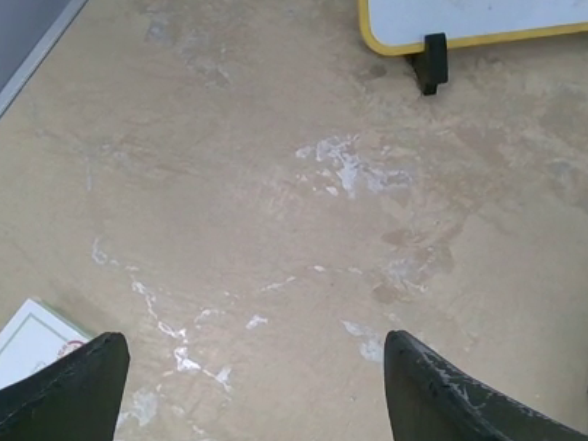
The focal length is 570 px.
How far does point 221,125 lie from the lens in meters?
0.38

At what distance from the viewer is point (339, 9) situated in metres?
0.41

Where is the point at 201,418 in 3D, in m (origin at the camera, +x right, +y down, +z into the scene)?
(-0.054, 0.116, 0.326)

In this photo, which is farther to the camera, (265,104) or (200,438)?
(265,104)

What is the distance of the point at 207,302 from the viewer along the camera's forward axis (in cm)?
34.7

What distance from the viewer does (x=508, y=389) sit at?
33.9cm

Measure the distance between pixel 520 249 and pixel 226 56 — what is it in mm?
237

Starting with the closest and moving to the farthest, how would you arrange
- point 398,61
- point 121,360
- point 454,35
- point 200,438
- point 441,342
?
point 121,360 → point 200,438 → point 441,342 → point 454,35 → point 398,61

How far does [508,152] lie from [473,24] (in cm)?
8.7

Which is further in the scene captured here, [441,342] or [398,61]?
[398,61]

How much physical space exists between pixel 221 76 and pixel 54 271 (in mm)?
171

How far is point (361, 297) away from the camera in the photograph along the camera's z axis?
0.35 meters

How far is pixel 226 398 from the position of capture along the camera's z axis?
33.0 centimetres

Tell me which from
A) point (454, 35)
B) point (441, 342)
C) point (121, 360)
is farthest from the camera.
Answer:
point (454, 35)

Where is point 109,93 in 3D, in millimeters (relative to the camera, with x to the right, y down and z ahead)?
(-125, -86, 387)

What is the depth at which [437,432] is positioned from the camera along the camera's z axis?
9.7 cm

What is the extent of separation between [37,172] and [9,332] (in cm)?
11.4

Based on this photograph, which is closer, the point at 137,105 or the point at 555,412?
the point at 555,412

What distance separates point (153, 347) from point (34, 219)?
114 mm

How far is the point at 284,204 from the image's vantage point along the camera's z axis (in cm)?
36.8

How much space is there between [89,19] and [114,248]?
0.17 meters

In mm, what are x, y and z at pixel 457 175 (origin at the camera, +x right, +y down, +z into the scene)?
(109, -30, 380)

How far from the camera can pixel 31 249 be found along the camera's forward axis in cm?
35.2
